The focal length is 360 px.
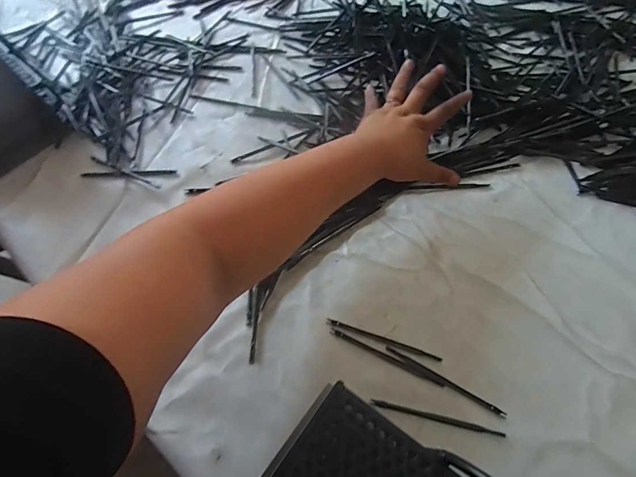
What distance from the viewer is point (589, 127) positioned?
0.505m

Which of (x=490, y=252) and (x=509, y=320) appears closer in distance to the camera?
(x=509, y=320)

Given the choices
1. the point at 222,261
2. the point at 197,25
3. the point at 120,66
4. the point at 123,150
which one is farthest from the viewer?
the point at 197,25

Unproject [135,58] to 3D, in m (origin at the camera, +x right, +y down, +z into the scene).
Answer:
(-0.312, -0.312, 0.645)

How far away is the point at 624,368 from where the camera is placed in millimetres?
356

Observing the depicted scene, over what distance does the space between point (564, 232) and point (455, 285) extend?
6.59 inches

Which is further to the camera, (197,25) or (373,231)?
(197,25)

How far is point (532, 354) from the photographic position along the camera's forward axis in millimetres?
364

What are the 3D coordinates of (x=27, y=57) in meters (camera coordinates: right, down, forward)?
(-0.503, -0.316, 0.663)

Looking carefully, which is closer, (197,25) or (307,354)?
(307,354)

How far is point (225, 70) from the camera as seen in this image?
24.86 inches

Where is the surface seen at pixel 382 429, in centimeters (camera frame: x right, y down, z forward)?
(5.3, 15.4, 28.3)

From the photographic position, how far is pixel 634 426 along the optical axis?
1.079ft

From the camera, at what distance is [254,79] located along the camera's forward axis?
617 mm

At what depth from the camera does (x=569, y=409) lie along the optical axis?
1.116 ft

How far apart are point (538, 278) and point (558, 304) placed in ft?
0.119

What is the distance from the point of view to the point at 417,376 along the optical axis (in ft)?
1.234

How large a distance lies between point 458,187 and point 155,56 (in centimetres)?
56.8

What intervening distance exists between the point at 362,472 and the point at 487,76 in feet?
2.000

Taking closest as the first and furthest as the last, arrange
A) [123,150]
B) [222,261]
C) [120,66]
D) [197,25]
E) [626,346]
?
[222,261]
[626,346]
[123,150]
[120,66]
[197,25]

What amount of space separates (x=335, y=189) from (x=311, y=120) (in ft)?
0.828

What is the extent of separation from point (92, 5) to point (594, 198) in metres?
0.962

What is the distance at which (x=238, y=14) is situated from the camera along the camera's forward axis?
714mm
